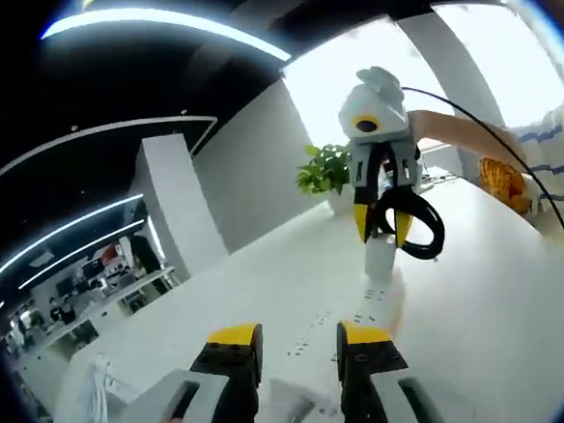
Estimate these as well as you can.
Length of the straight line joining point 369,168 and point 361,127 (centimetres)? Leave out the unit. 5.7
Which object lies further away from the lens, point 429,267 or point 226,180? point 226,180
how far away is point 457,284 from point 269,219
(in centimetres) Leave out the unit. 302.6
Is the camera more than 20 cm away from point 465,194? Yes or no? yes
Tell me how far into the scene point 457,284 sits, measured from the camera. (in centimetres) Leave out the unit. 16.2
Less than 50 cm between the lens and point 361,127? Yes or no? yes
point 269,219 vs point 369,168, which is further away point 269,219
